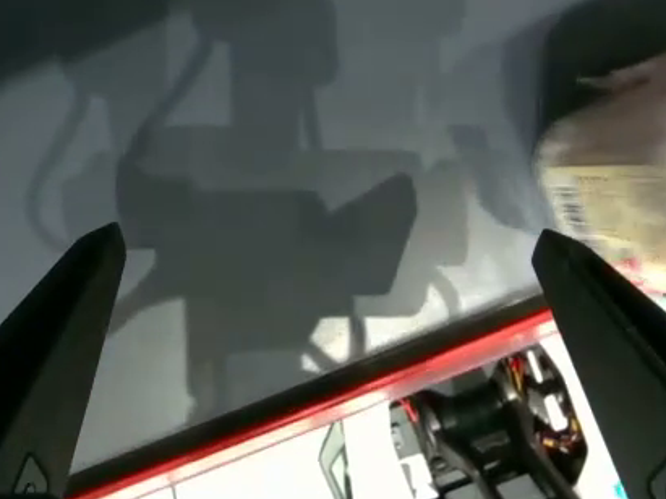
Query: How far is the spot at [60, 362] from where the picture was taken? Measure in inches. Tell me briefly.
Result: Seen from the camera, the spot at [60, 362] lies at a depth of 3.5 in.
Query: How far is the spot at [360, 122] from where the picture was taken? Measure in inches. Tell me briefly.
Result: Seen from the camera, the spot at [360, 122] lies at a depth of 6.8 in.
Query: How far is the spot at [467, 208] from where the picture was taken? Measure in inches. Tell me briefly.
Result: Seen from the camera, the spot at [467, 208] lies at a depth of 7.1 in.
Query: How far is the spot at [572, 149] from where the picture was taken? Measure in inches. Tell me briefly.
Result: Seen from the camera, the spot at [572, 149] lies at a depth of 6.2 in.
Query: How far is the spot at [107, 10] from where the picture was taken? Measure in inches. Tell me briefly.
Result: Seen from the camera, the spot at [107, 10] lies at a depth of 6.5 in.
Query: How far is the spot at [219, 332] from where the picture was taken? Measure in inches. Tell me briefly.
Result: Seen from the camera, the spot at [219, 332] lies at a depth of 7.0 in.
